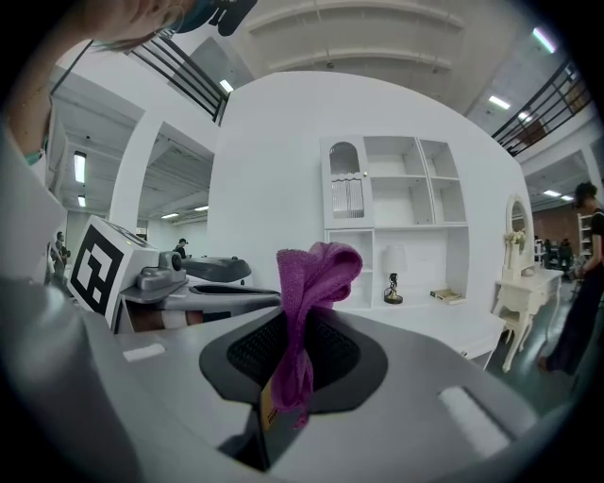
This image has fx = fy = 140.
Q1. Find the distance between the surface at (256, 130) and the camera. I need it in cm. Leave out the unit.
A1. 135.6

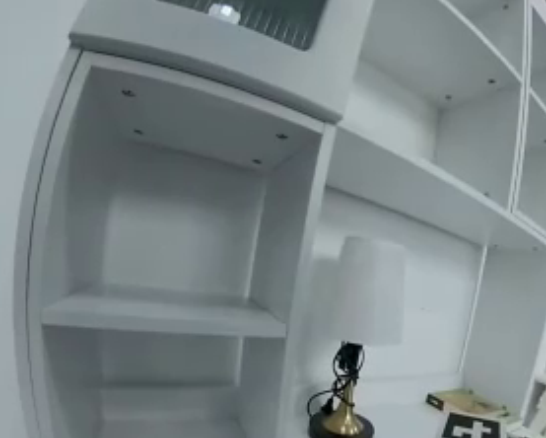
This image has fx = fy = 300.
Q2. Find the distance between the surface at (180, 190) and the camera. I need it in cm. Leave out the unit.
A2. 54.8

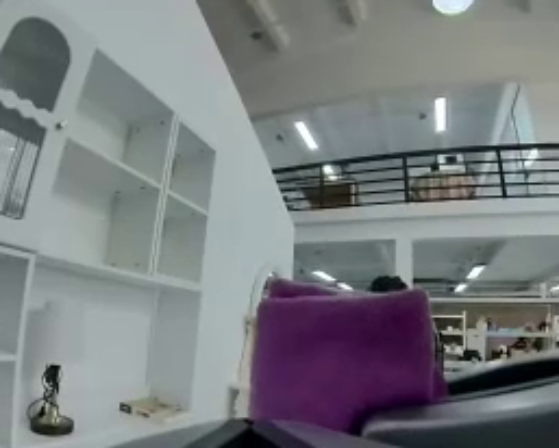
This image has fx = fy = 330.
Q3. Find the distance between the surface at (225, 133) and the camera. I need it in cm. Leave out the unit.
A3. 201.9

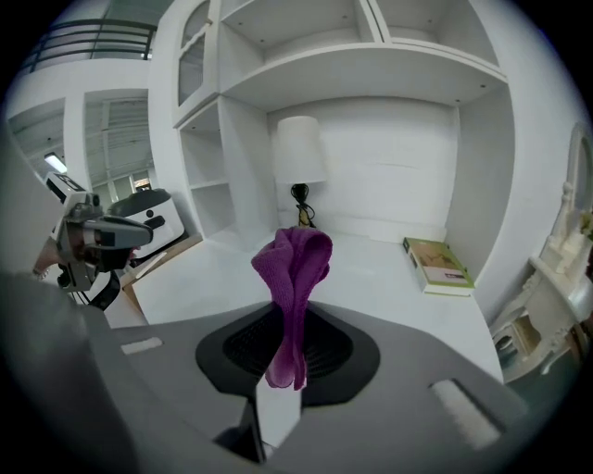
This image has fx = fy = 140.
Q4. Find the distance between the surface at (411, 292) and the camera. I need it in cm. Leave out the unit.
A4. 26.6

